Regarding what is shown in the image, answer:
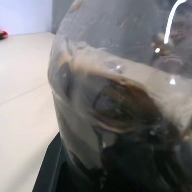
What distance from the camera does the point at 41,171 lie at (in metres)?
0.064

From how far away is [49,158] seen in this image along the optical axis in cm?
6.9

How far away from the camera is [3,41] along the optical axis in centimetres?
59.6

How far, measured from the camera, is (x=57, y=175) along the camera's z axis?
0.199 feet

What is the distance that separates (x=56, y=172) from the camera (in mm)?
61
